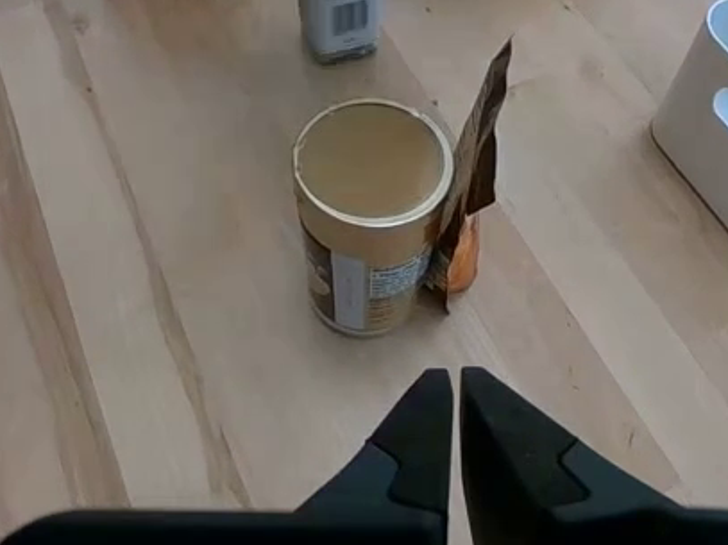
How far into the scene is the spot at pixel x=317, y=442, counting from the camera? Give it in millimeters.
271mm
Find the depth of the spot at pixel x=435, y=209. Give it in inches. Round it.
8in
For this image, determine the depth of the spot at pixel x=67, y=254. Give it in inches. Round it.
12in
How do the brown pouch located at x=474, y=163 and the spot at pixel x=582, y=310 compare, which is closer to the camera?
the brown pouch located at x=474, y=163
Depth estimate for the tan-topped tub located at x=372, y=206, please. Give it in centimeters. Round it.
21cm
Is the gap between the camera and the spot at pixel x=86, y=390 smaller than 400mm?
yes
